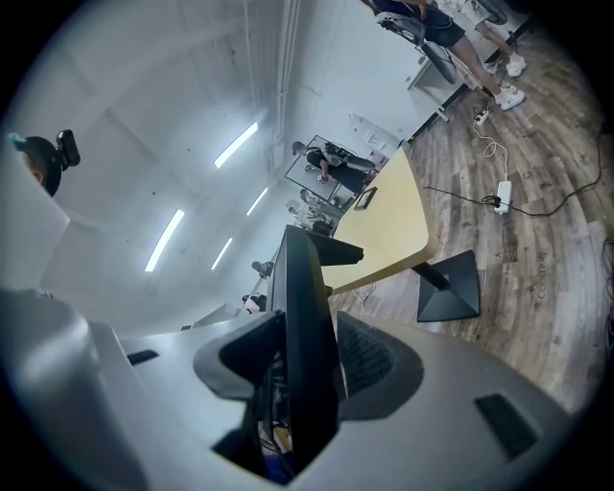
[request] How far does the camera sit from the surface at <260, 160>?
[reply] ~13.0 ft.
[request] The surface at <208, 258> is how far from the camera?
[reply] ~15.2 ft.
[request] Does the surface at <205, 212> lie beyond 5 ft of the camera? (yes/no)
[reply] Yes.
[request] I'm wondering how far the surface at <279, 151> is from the surface at <262, 227>.
[reply] ~8.8 ft.
[request] Give me the range from the camera to the surface at <262, 227>.
[reply] ~16.9 ft.
[request] how far between the surface at <208, 258> and the surface at <260, 160>
[reply] ~12.5 ft.
[request] please estimate depth for the surface at <279, 151>
[reply] ~13.5 ft.
[request] What's the z-distance of the surface at <215, 238> from the camera?
[reply] ~14.9 ft.
